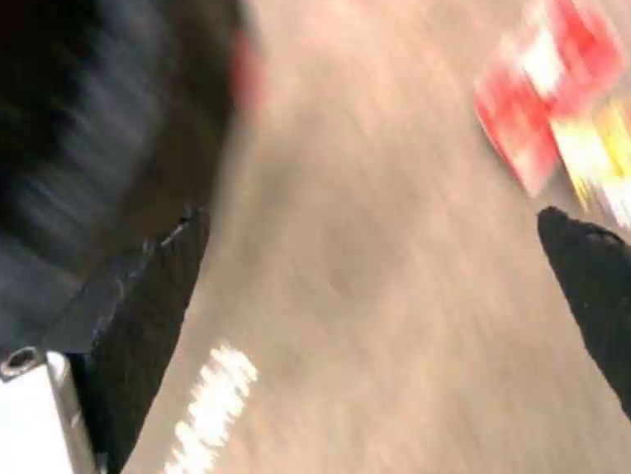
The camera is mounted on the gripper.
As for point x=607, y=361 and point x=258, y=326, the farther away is point x=258, y=326.
